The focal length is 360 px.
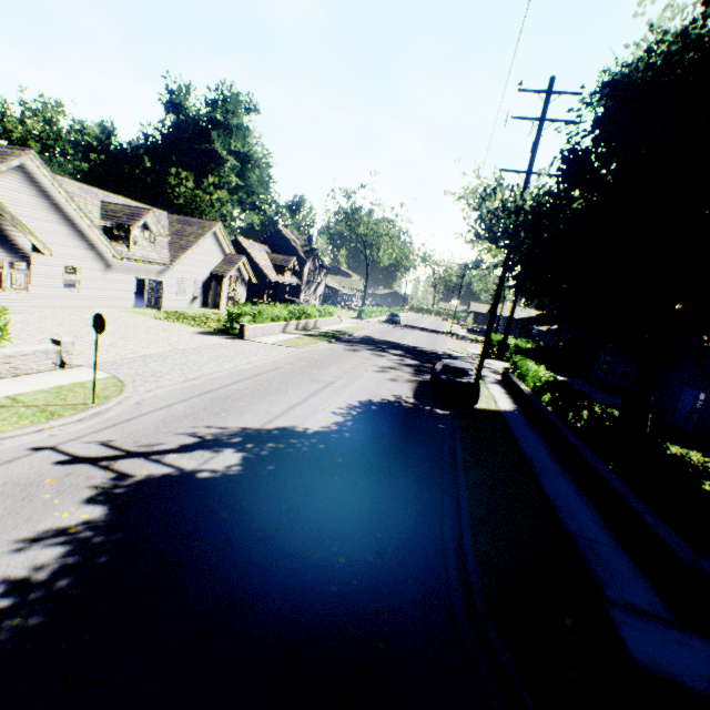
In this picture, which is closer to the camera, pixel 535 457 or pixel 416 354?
pixel 535 457

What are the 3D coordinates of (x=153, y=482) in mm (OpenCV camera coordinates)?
(-3709, 2340, 6539)

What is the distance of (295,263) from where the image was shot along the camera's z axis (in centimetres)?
4884

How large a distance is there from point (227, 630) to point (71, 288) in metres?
34.3

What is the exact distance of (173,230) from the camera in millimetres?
30734

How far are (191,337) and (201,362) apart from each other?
5.39m

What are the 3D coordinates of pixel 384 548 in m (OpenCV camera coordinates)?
(0.49, 3.24, 5.94)

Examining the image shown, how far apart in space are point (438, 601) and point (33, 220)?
24447 mm

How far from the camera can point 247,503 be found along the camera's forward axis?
21.1ft

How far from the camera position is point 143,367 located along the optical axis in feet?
41.5

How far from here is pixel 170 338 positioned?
1809cm

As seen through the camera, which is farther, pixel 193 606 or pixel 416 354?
pixel 416 354

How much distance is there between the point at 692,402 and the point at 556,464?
14237mm

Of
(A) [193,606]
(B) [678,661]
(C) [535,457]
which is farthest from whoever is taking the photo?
(C) [535,457]

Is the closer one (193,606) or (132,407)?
(193,606)

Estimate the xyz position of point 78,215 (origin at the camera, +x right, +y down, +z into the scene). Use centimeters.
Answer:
(-1584, -797, 2031)

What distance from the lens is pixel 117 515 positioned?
18.2 feet

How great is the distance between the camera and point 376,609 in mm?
4734

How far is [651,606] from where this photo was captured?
5609mm

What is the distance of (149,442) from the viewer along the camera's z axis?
25.9ft

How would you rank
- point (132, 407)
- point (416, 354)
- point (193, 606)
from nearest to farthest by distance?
point (193, 606) → point (132, 407) → point (416, 354)

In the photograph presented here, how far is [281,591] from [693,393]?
23.7m

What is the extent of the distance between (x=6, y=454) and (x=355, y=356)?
1743cm
